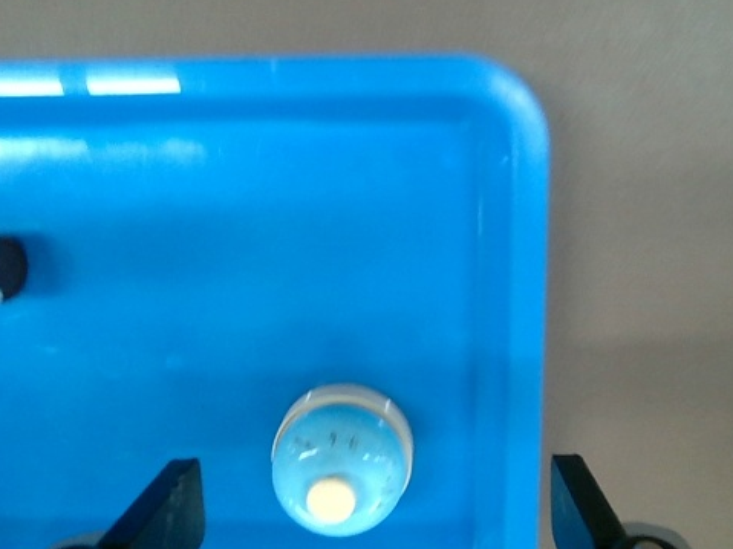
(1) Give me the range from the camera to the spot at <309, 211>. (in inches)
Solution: 10.3
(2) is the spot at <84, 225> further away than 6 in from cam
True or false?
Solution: true
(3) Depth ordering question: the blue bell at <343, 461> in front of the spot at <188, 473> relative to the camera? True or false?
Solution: false
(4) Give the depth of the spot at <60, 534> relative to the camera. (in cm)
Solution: 31.4
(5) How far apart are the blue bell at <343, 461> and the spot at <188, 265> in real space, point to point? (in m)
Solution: 0.110
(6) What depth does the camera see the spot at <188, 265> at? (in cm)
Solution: 27.4
